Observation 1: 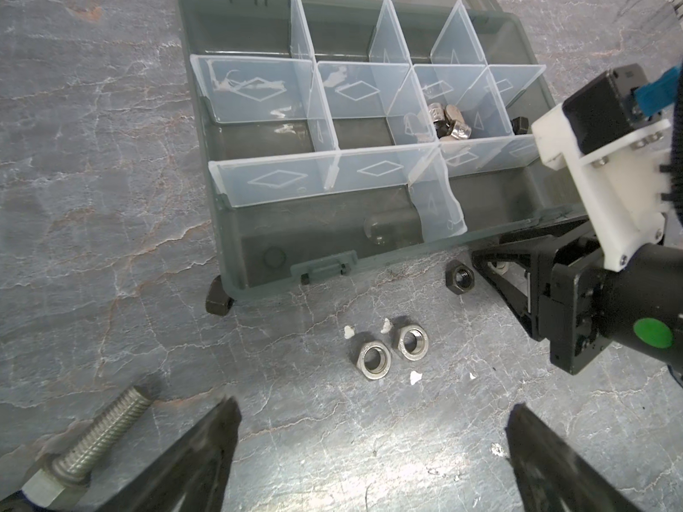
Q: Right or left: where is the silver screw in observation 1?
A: left
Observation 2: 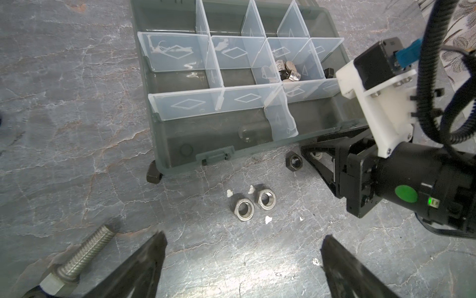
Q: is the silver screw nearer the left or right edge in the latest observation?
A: left
